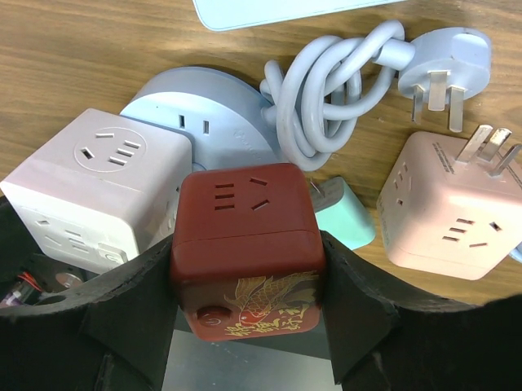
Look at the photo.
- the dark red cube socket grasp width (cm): 5.3
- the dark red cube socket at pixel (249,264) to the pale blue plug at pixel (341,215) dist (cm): 10.5
